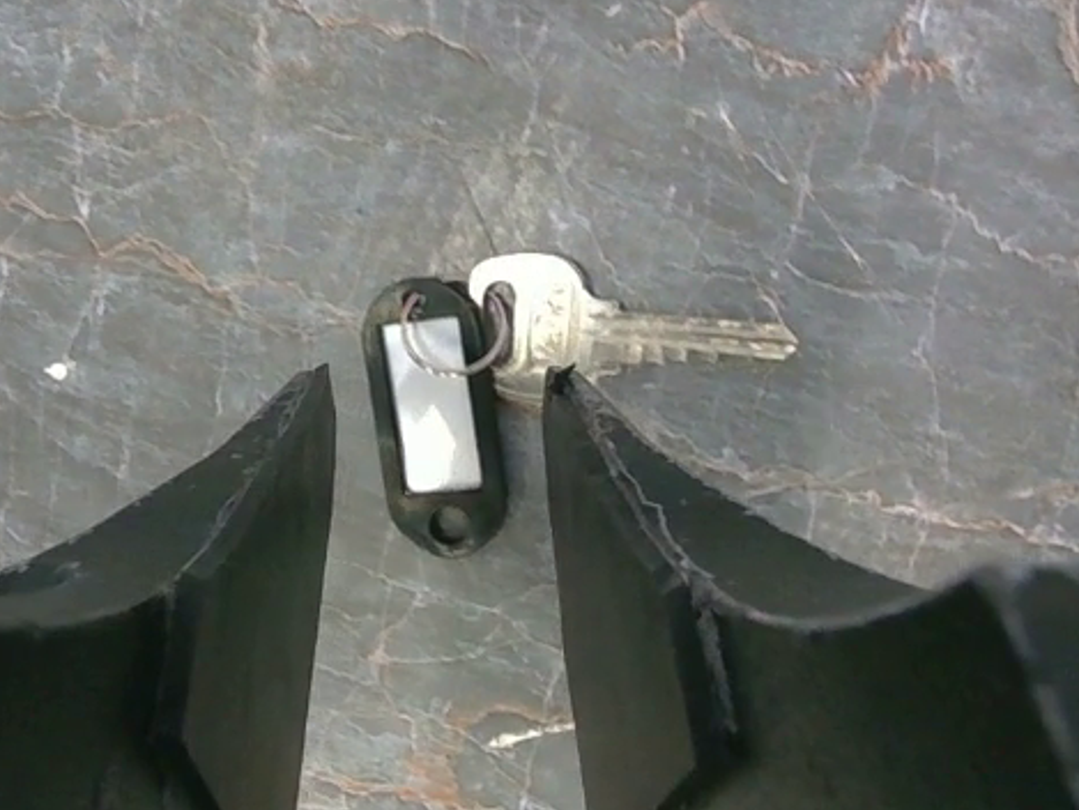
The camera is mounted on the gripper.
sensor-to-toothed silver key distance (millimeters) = 166
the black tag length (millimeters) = 48
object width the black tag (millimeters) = 21
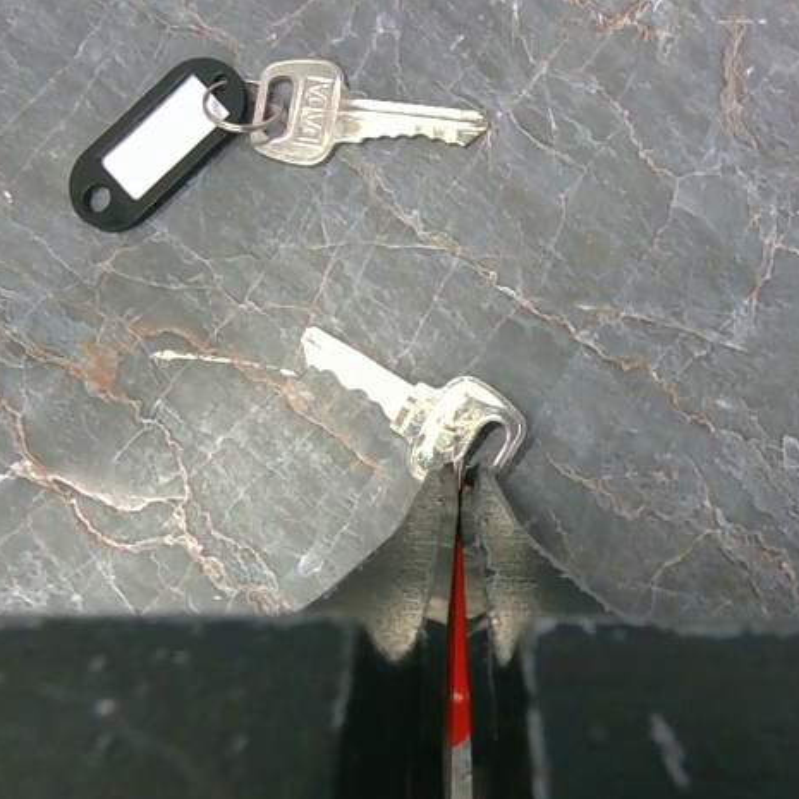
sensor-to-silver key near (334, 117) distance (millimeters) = 167
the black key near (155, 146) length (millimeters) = 48
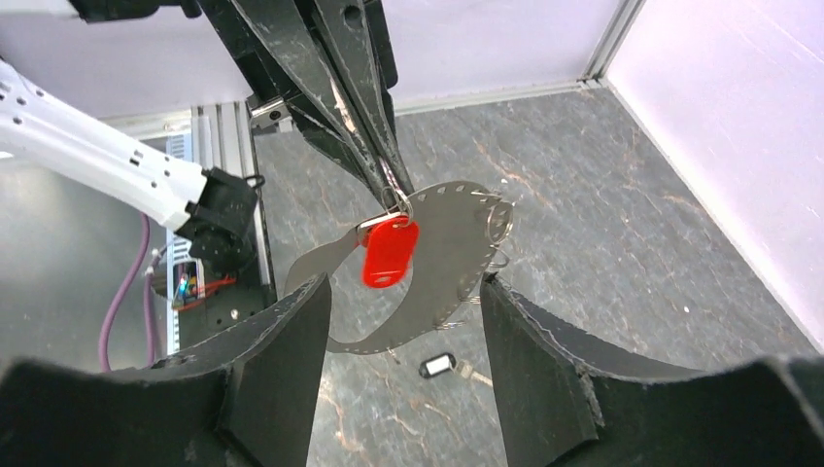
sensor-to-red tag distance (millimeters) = 178
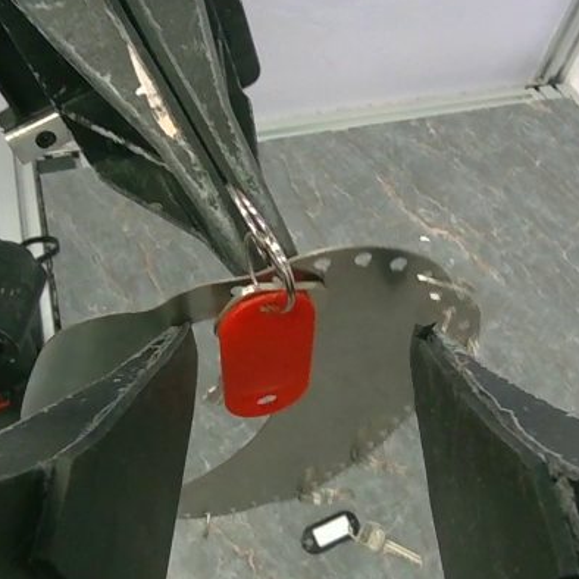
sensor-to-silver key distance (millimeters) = 503
